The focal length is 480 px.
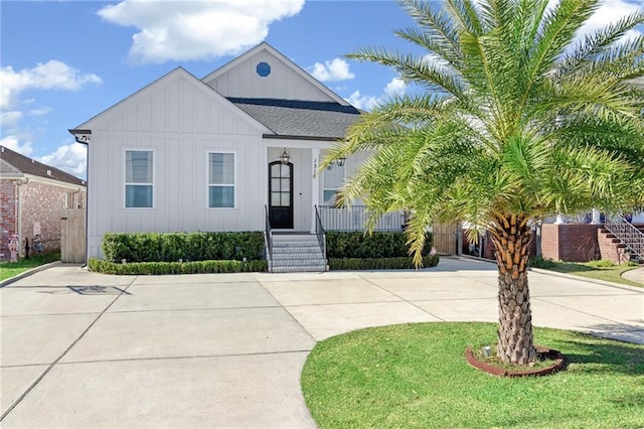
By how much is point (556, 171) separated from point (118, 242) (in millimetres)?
11372

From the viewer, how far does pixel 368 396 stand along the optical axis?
14.6 feet

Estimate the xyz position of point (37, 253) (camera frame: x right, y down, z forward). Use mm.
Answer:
(-10286, 1402, 17219)

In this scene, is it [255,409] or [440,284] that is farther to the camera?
[440,284]

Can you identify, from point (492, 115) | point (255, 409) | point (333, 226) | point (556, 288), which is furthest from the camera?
point (333, 226)

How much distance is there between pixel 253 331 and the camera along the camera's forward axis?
22.5 feet

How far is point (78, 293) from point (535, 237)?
14.2 meters

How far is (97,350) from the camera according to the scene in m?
5.89

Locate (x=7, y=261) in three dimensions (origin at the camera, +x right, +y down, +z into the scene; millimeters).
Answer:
(-10047, 1495, 15203)

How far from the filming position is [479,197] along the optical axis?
4289mm

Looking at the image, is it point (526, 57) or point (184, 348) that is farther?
point (184, 348)

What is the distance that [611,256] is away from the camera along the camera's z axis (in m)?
15.7

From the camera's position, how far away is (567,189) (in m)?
4.14

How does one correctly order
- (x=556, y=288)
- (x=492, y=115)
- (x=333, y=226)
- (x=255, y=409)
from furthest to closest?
(x=333, y=226), (x=556, y=288), (x=492, y=115), (x=255, y=409)

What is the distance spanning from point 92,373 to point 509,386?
4335 millimetres

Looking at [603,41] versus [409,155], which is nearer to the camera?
[409,155]

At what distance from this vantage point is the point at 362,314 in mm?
8086

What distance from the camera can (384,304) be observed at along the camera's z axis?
894 centimetres

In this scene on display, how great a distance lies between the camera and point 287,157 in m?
15.9

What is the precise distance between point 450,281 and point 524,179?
26.3 ft

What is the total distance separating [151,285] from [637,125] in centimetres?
971

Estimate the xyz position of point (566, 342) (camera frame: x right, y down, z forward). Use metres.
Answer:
(3.17, 1.67, 6.18)

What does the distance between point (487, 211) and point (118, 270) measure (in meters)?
10.4
